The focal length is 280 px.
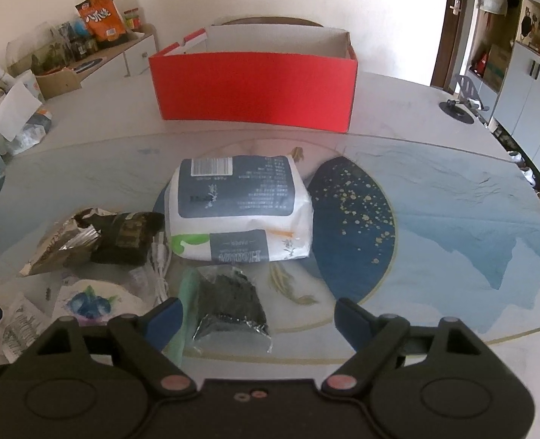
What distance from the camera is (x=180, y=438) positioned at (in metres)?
0.037

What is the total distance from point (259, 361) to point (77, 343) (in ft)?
0.464

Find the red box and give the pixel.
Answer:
[255, 87]

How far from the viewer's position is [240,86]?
0.337 meters

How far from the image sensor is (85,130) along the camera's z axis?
0.411 meters

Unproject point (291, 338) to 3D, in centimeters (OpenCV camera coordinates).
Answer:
(1.6, 8.5, 18.9)

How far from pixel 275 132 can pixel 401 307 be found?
0.267m

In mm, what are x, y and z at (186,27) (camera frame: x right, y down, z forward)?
(-355, -852, 989)

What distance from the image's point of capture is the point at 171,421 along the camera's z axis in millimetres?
41

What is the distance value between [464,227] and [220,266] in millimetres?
258

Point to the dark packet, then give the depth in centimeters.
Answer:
(228, 303), 18.0 centimeters

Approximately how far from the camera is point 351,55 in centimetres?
32.2

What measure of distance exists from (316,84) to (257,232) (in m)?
0.211

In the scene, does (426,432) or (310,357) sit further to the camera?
(310,357)

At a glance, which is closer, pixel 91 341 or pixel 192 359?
pixel 91 341

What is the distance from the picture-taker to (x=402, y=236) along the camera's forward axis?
25.0cm

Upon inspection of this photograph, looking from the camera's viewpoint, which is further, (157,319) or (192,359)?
(192,359)

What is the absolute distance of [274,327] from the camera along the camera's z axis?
0.195m

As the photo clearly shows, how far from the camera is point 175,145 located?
35.2 centimetres
